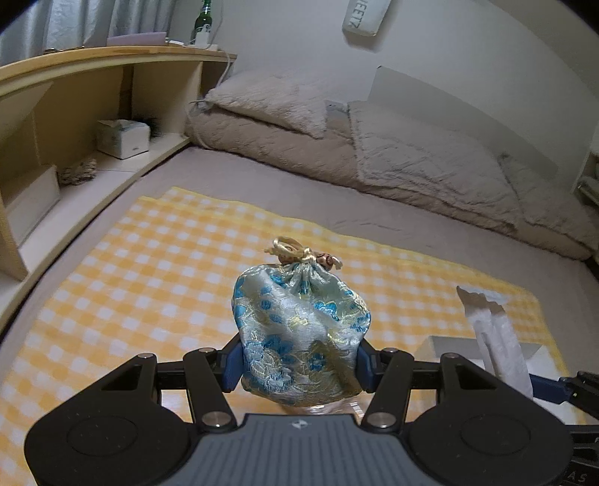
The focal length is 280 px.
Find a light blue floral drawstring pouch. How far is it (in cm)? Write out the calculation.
Location: (302, 324)
Opposite edges: (233, 314), (365, 332)
Size in the image = √((365 − 233)² + (332 − 314)²) = 133 px
Actual size ≈ 6.3 cm
Depth = focal length × actual size ÷ size in the image = 280 × 6.3 ÷ 133 = 13.3 cm
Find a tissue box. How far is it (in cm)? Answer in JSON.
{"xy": [121, 139], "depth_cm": 51.6}
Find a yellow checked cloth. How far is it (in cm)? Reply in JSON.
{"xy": [152, 287], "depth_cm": 34.8}
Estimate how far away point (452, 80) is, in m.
0.846
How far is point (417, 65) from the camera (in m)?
0.832
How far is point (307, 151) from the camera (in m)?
0.761
